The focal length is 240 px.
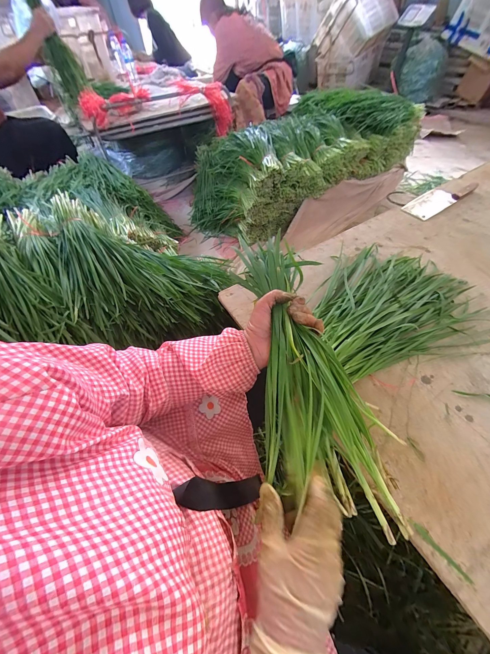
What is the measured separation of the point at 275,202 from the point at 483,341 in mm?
966

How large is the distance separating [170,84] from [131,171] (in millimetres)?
581

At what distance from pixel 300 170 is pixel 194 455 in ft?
3.91

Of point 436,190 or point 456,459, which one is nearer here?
point 456,459

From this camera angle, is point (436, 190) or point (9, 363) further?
point (436, 190)

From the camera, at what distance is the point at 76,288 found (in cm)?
61.4

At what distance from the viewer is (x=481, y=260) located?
644 mm

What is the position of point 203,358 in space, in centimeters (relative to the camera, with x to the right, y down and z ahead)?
(-5.7, 4.3, 32.1)

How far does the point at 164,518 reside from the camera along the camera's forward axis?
0.574 feet

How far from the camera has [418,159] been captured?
1.80m

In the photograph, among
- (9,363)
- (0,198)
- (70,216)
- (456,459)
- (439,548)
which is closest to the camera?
(9,363)

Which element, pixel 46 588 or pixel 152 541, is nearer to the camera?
pixel 46 588

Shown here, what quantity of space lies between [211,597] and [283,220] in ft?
4.52

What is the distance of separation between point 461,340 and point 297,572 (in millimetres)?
537

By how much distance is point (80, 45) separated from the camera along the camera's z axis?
1400mm

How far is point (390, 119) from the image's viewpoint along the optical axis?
1162mm

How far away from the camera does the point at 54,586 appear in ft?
0.37

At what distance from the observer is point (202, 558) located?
21.7 cm

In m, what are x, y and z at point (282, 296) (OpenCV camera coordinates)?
(0.052, -0.041, 0.336)

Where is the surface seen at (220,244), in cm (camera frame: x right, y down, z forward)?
(-13.7, -45.6, 132.8)

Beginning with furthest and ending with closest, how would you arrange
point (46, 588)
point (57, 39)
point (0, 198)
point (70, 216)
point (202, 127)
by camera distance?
point (202, 127) > point (57, 39) > point (0, 198) > point (70, 216) > point (46, 588)

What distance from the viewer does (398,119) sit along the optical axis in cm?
115.4

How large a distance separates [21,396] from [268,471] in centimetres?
25.1
